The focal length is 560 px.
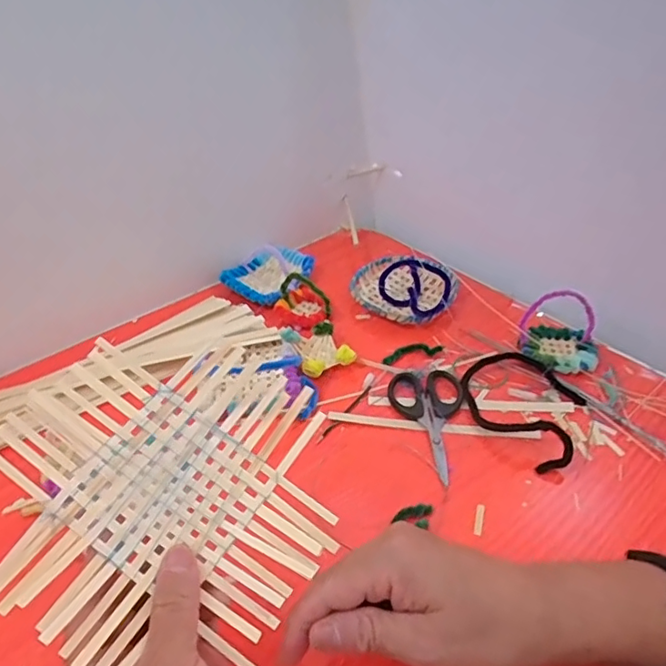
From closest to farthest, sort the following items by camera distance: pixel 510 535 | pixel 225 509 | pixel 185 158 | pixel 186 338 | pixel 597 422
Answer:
pixel 225 509, pixel 510 535, pixel 597 422, pixel 186 338, pixel 185 158

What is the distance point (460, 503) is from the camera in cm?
41.0

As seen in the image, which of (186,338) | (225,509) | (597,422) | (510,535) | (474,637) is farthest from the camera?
(186,338)

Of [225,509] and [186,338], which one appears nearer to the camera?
[225,509]

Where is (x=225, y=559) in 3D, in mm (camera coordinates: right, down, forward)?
(-55, 115, 281)

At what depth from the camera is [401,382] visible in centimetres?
50.3

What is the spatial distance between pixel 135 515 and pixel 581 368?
1.309ft

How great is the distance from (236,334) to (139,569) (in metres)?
0.311

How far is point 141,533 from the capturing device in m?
0.279

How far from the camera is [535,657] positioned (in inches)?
10.21

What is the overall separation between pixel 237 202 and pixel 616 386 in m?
0.486

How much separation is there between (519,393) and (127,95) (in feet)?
1.749

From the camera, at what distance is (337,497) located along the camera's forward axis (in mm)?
411

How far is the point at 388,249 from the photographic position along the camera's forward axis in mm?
709

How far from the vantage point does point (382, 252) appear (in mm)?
711

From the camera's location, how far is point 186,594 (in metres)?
0.252

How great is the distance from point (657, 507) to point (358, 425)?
22.5 cm

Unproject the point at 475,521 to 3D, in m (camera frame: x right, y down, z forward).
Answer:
(0.101, 0.134, 0.396)

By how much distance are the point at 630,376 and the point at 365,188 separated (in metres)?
0.377

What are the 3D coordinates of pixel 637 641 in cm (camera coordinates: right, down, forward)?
(14.3, 14.5, 26.3)

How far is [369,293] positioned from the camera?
619mm

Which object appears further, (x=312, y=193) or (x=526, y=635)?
(x=312, y=193)

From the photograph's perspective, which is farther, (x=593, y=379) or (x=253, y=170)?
(x=253, y=170)
